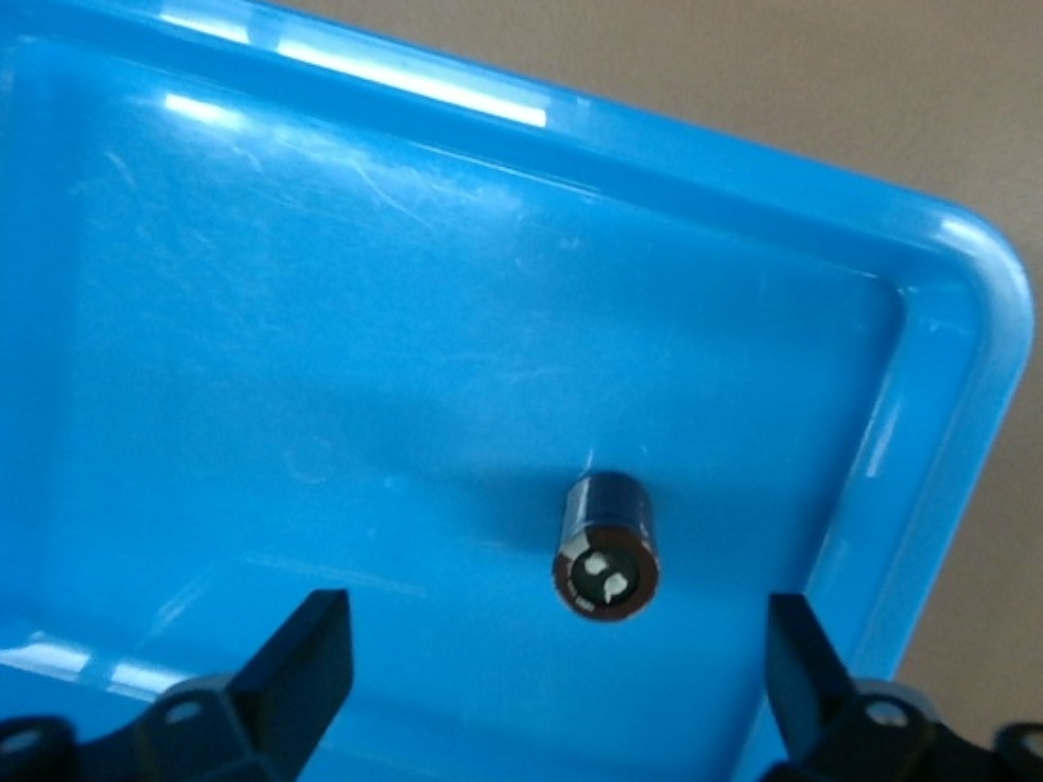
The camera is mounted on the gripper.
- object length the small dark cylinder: 5 centimetres
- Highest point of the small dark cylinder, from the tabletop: 4 centimetres
